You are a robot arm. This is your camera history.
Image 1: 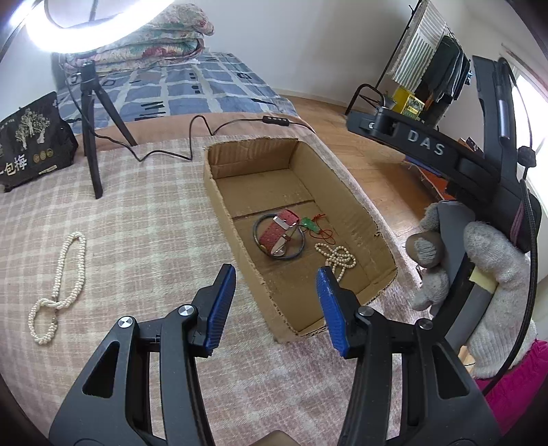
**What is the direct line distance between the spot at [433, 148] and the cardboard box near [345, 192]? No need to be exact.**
9 in

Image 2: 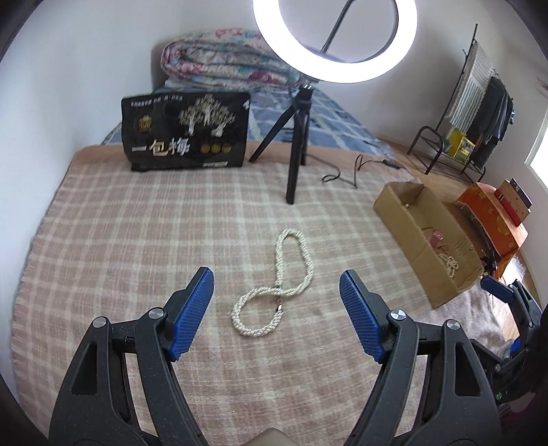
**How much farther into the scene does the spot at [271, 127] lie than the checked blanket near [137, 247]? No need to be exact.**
15 in

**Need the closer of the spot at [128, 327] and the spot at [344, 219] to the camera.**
the spot at [128, 327]

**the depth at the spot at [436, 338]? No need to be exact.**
2 in

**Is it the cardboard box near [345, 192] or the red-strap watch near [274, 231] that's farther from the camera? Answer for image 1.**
the cardboard box

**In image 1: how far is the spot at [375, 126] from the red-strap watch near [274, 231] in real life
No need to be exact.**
6 in

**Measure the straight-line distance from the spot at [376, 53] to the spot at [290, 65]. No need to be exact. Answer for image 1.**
36 in

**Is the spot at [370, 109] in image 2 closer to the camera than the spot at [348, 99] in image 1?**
yep

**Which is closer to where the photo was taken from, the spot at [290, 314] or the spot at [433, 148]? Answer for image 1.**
the spot at [433, 148]

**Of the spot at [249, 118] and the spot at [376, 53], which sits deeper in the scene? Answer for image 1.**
the spot at [376, 53]

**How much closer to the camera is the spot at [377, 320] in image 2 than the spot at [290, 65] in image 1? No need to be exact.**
51 in

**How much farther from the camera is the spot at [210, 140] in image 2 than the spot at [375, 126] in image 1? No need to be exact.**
10 in

